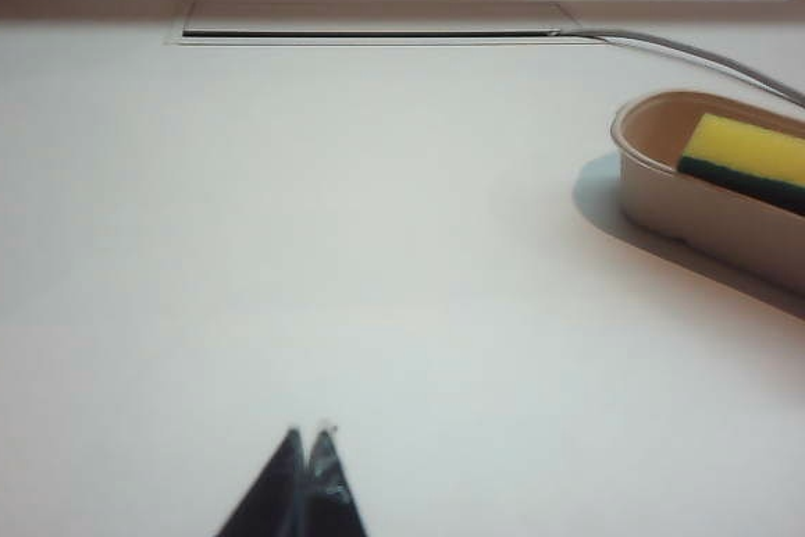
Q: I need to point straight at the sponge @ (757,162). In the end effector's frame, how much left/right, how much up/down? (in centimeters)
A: It's 18.8 centimeters right and 4.8 centimeters down in the gripper's frame.
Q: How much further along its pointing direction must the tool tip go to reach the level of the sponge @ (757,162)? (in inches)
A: The sponge @ (757,162): 8.2 inches.
